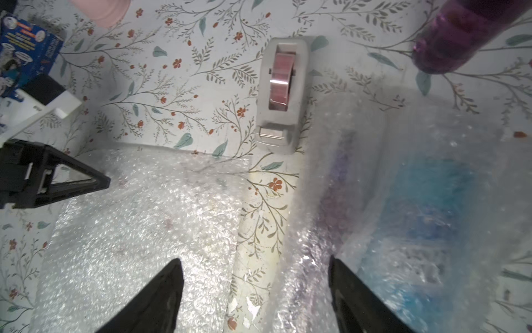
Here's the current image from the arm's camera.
| left/right shift for the purple wine bottle at [337, 202] (millimeters; positive means left) | -66 |
| measured depth of the bare purple bottle at [460, 35] (millimeters) | 170 |
| gripper tip distance to the flat sheet at [138, 230] (millimeters) | 258 |
| jaw alignment to the bare purple bottle at [460, 35] (millimeters; positive means left and up) | [-183, +109] |
| end effector tip to the grey tape dispenser at [283, 95] distance (millimeters) | 161 |
| gripper approach distance the purple wine bottle at [337, 202] (millimeters) | 65 |
